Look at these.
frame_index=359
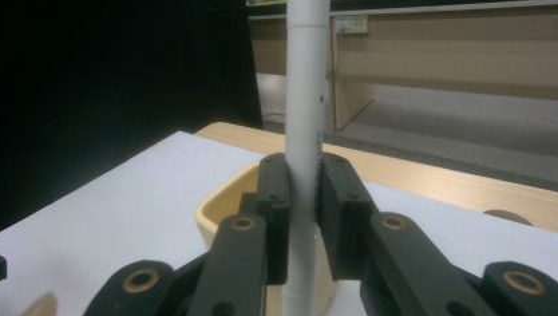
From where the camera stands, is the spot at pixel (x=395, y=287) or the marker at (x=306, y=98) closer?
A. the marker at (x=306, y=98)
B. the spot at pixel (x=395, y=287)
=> B.
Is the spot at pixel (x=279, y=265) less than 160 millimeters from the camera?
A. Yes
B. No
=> A.
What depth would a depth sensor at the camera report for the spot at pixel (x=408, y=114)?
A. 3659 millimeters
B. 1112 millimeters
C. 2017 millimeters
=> C.
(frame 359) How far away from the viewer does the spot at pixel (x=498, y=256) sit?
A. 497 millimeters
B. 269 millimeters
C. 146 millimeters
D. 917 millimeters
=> B.
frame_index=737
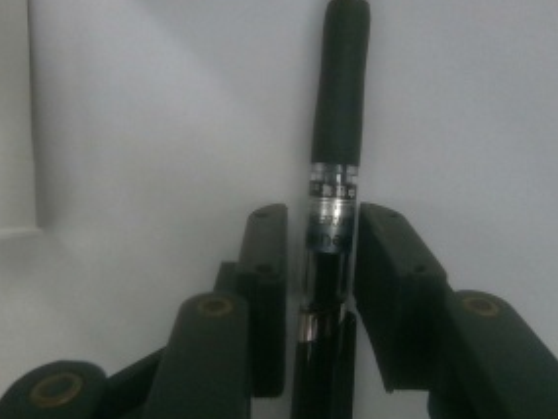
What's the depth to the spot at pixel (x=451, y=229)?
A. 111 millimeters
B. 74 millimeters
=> A.
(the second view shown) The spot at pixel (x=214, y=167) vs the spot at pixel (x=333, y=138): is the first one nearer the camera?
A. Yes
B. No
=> B.
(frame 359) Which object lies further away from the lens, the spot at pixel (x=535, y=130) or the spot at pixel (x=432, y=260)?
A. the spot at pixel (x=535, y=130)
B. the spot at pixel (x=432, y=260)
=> A.
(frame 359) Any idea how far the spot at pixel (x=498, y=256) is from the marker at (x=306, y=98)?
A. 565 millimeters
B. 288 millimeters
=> B.
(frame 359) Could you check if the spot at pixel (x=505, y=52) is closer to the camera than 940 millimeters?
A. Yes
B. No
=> B.
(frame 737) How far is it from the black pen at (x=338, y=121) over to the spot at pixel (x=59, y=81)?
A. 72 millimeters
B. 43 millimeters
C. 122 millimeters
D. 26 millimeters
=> A.
